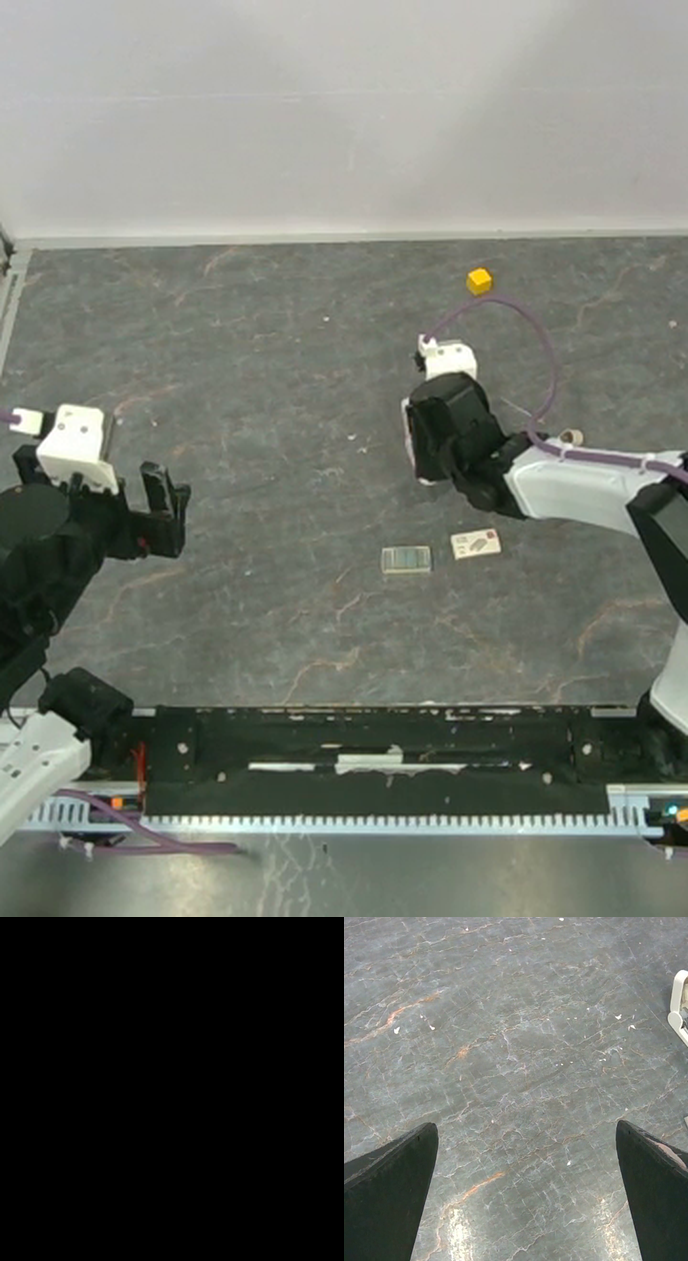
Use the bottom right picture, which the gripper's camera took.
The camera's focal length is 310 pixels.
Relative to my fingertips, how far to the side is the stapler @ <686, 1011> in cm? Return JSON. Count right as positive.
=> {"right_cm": 22.8}
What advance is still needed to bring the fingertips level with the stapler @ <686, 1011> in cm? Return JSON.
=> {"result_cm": 28.5}
